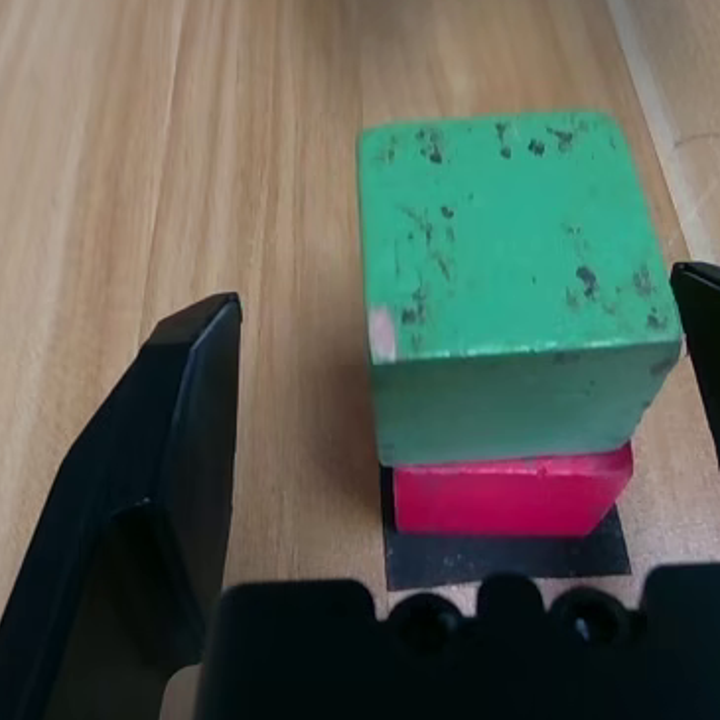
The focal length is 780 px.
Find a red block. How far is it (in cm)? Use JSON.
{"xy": [527, 496], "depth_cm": 13.7}
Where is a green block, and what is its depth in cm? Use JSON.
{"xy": [523, 314], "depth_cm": 10.0}
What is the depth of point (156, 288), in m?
0.198
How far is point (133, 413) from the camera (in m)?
0.088
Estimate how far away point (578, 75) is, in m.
0.232
